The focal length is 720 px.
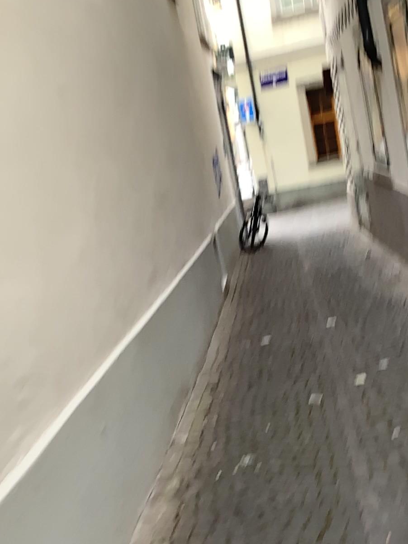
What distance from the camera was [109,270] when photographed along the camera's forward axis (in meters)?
3.65

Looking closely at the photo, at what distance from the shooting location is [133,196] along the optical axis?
445cm

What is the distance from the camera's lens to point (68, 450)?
101 inches

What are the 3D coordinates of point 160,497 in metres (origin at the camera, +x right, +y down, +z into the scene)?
(-0.21, 1.07, 3.36)

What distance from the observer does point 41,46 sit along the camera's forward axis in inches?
124

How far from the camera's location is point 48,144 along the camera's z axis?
3.04 m

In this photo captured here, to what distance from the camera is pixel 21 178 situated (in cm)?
268

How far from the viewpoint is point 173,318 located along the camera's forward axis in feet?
15.4

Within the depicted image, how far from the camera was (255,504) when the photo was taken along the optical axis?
10.4ft

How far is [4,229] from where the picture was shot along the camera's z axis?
2.44 metres

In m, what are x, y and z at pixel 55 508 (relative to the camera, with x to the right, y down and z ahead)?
(-0.48, 0.77, 2.33)

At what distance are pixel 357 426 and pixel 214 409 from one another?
1018 millimetres

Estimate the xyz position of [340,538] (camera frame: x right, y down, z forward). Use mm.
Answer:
(535, 1046, 2757)
